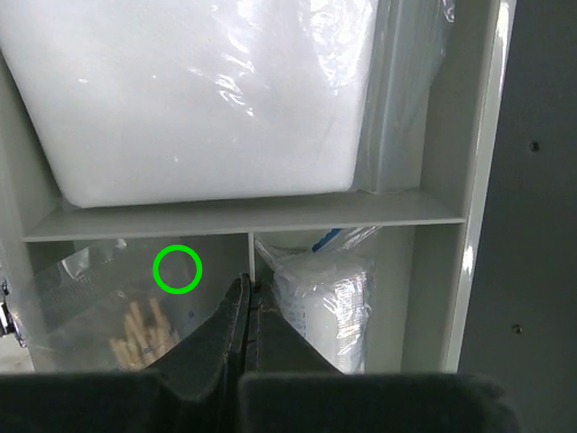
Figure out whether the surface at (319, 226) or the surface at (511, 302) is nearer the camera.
the surface at (319, 226)
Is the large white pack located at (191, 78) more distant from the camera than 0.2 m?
no
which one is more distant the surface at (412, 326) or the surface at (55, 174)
the surface at (412, 326)
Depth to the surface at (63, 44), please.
0.113 m
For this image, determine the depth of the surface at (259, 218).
0.138 m
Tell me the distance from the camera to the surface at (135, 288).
0.156 m
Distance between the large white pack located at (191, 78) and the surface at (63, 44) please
0.032 m
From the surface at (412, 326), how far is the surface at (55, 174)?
0.135 m
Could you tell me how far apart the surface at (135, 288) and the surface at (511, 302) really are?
0.168 m
